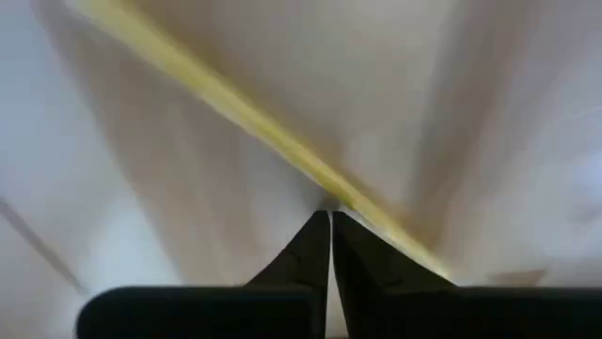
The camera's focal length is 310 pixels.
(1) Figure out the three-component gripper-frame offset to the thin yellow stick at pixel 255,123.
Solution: 2.3 cm left, 3.8 cm up, 1.1 cm back
